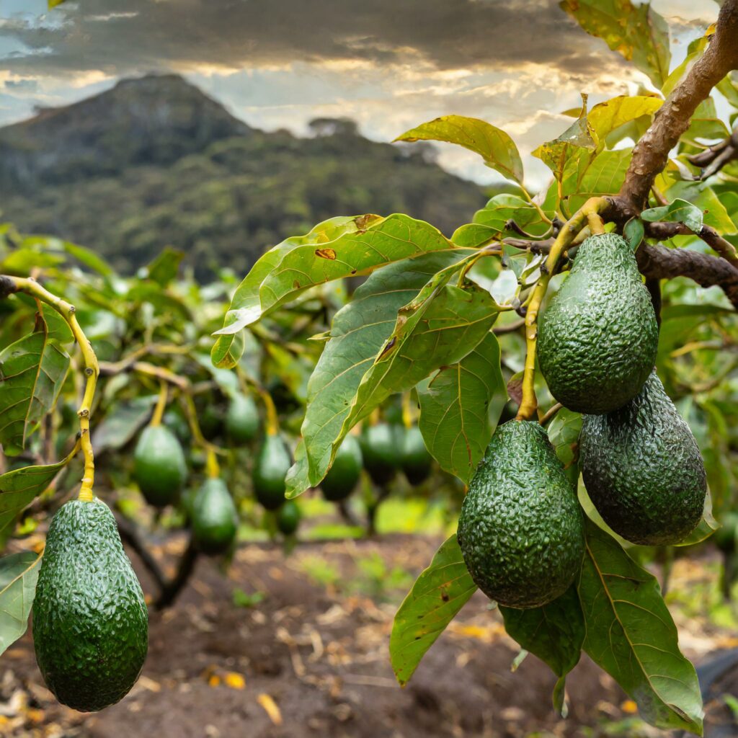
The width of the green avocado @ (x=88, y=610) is 58 millimetres.
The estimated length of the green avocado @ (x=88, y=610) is 109 millimetres.
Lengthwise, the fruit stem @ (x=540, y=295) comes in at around 125 millimetres.
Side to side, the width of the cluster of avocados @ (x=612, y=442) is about 110 millimetres.
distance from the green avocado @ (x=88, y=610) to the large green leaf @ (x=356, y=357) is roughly 206 millimetres
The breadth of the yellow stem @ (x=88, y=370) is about 8 millimetres.
